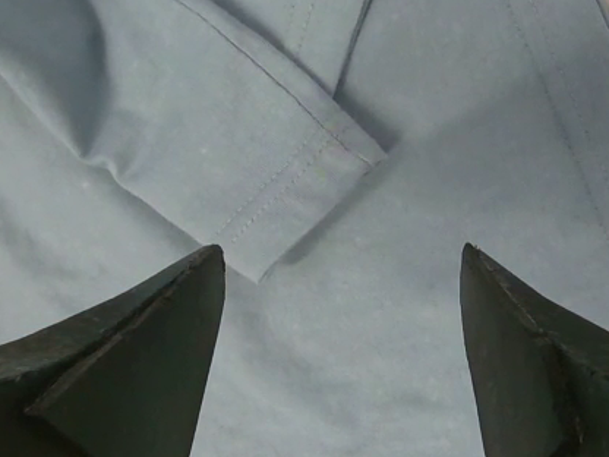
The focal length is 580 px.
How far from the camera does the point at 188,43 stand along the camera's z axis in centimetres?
21.4

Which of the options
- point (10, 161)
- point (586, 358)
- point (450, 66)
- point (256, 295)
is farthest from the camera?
point (10, 161)

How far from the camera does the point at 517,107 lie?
17.8 centimetres

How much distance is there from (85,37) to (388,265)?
141mm

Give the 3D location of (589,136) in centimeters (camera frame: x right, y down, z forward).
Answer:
(9.0, -2.9, 17.2)

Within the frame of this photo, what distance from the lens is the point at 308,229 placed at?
8.53 inches

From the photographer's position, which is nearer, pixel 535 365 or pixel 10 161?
pixel 535 365

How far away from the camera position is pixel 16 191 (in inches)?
10.37

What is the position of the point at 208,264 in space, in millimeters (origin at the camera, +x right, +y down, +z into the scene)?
(-22, 8, 138)

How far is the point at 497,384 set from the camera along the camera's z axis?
10.6 centimetres

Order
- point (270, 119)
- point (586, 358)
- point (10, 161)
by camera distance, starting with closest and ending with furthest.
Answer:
point (586, 358) < point (270, 119) < point (10, 161)

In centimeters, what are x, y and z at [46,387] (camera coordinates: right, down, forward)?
(-3.0, 1.9, 7.2)

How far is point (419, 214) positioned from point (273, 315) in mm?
73

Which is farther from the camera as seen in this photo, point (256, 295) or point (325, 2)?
point (256, 295)

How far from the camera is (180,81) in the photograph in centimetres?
21.9

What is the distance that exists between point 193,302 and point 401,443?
134mm

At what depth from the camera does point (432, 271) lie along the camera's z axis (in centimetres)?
20.3

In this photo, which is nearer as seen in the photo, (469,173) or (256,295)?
(469,173)

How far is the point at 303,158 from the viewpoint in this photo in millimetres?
210

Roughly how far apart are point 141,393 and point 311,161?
124 mm

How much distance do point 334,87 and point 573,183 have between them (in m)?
0.086

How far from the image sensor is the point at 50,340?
3.62 inches

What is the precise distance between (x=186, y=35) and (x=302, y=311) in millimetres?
112
